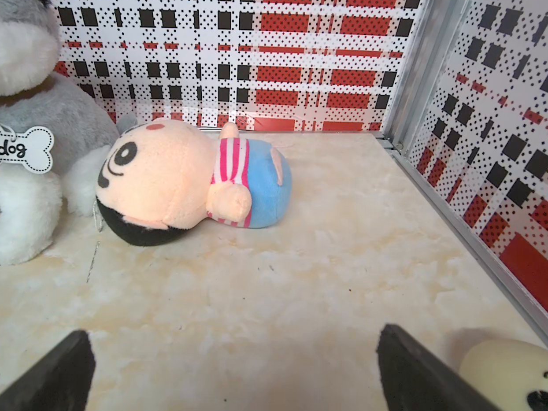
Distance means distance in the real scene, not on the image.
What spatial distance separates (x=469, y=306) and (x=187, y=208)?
0.242 metres

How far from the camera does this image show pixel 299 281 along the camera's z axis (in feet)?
0.875

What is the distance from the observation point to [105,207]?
218 millimetres

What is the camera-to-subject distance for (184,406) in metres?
0.185

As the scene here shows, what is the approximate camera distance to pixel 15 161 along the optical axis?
0.204 meters

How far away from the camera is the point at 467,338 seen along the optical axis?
25.0 centimetres

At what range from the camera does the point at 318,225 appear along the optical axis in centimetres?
32.1

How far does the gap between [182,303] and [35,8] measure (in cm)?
23.6

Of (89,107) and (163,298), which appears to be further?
(89,107)

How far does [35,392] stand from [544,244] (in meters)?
0.425

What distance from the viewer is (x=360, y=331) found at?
9.52 inches

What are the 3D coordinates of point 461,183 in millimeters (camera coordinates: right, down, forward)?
(246, -29, 437)

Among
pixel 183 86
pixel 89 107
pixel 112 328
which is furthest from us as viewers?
pixel 183 86

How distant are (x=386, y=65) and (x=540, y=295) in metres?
0.334

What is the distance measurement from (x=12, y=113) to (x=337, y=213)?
1.029 feet

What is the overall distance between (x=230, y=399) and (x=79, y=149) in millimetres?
230

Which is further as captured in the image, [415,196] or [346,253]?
[415,196]

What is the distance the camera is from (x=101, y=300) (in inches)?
8.85

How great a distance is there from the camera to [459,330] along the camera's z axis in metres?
0.254

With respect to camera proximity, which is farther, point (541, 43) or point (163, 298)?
point (541, 43)

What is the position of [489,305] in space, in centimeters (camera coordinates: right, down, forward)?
(17.2, 7.5, 27.7)

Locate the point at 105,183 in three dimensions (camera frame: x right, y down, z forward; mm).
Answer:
(-133, -16, 216)

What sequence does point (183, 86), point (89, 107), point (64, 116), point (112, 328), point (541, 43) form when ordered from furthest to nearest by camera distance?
1. point (183, 86)
2. point (541, 43)
3. point (89, 107)
4. point (64, 116)
5. point (112, 328)
